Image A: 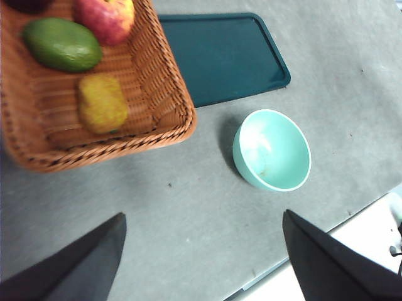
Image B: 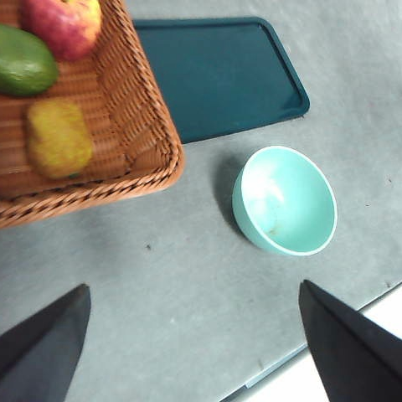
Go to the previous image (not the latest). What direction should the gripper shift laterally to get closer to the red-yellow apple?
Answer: left
